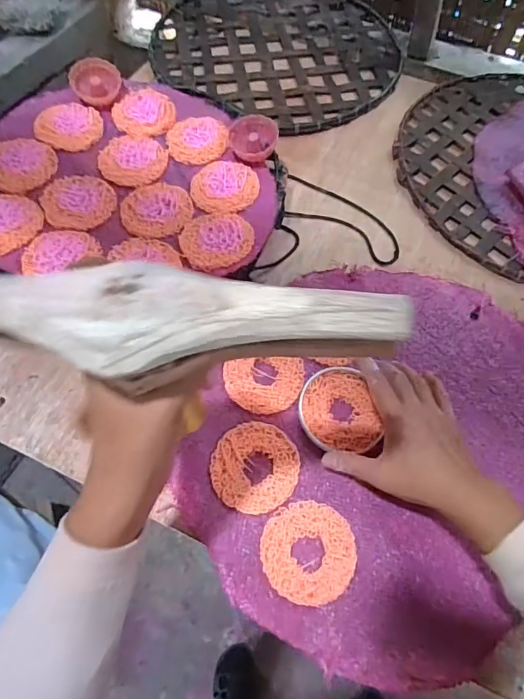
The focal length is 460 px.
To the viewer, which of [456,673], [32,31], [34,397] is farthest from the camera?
[32,31]

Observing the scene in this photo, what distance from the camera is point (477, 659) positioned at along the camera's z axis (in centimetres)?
36.9

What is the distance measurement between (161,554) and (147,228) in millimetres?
1011

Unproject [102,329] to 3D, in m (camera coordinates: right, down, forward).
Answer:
(-0.075, -0.010, 0.221)

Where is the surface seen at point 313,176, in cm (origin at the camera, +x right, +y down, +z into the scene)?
(6.9, -23.1, 61.0)

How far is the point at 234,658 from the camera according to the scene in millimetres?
1147

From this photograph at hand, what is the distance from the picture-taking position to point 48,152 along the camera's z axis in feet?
1.822

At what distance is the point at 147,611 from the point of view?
3.956 feet

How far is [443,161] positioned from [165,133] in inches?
14.74

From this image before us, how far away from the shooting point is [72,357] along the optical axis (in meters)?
0.225

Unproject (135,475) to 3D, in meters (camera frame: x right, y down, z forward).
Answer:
(-0.070, 0.069, 0.262)

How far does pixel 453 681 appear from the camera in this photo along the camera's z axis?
1.189ft

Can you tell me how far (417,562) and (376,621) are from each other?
5.9 centimetres

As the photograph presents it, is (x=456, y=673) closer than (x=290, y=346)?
No

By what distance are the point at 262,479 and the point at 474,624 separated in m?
0.207

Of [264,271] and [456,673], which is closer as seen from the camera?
[456,673]

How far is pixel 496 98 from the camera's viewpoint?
2.210 ft

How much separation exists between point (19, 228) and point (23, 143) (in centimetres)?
13.1

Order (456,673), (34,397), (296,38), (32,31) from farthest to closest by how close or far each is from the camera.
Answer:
(32,31)
(296,38)
(34,397)
(456,673)

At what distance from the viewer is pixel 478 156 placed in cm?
62.1

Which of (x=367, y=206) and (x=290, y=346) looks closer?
(x=290, y=346)

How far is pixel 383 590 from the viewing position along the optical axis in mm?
390

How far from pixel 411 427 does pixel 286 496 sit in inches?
5.05
